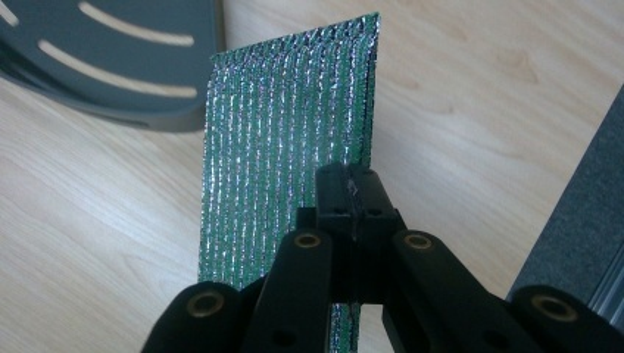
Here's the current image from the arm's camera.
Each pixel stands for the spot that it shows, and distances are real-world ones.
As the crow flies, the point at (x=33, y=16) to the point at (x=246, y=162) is 0.213 metres.
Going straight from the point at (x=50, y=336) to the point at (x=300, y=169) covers 0.213 metres.
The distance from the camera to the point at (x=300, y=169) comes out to 0.138 metres.
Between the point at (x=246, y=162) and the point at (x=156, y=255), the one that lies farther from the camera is the point at (x=156, y=255).
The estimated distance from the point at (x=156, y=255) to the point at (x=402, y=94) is 0.215 metres.
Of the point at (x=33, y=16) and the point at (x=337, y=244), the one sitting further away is the point at (x=33, y=16).
